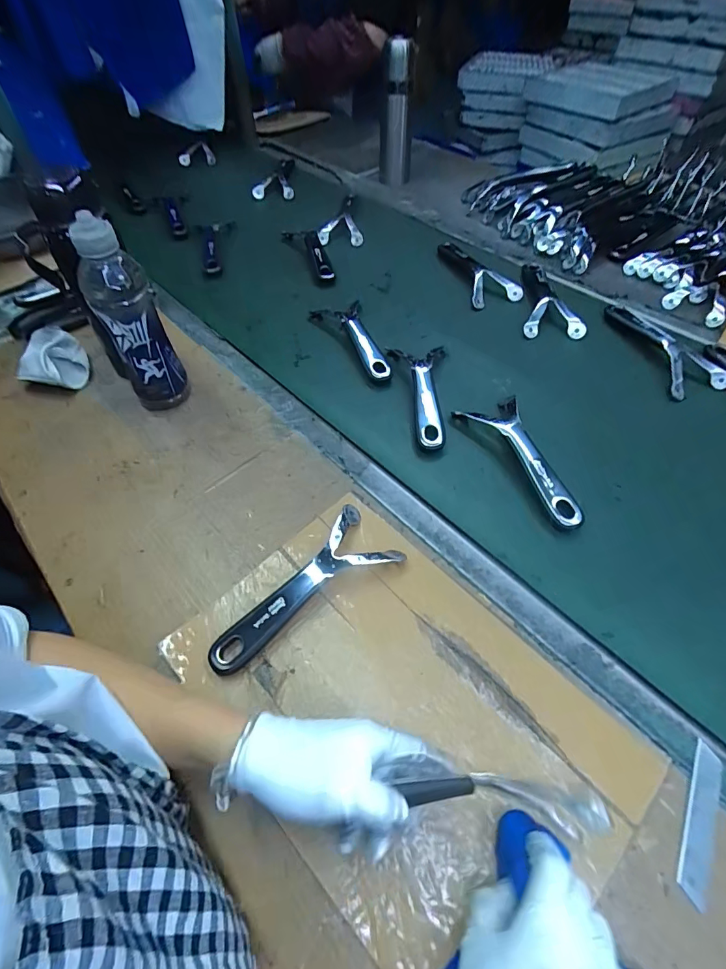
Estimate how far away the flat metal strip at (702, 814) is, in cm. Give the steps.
Edges: (711, 748), (689, 901)
Real size ≈ 11.3 cm
Apparent size = √((711 - 689)² + (901 - 748)²) = 155 px
Focal length ≈ 440 px
Depth = focal length · real size / apparent size = 440 · 11.3 / 155 = 32.1 cm
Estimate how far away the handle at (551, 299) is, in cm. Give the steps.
Edges: (531, 264), (531, 340)
Real size ≈ 11.9 cm
Apparent size = 340 - 264 = 76 px
Depth = focal length · real size / apparent size = 440 · 11.9 / 76 = 68.9 cm
